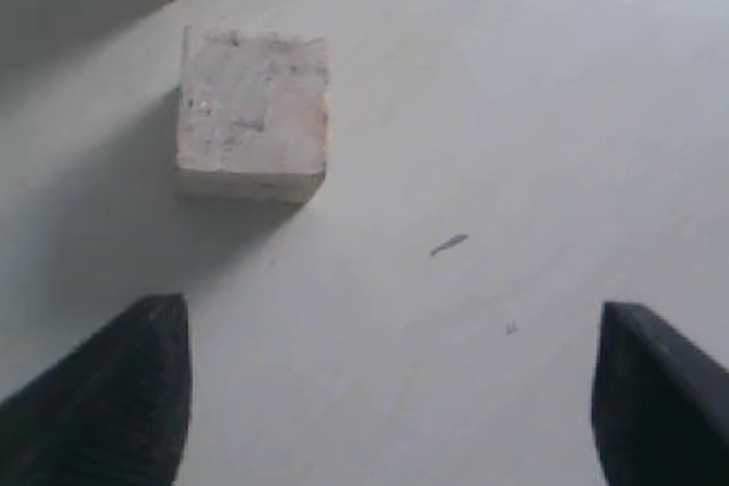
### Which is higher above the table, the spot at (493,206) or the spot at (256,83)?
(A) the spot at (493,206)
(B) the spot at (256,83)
B

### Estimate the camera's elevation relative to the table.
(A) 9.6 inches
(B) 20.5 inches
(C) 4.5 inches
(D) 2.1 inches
A

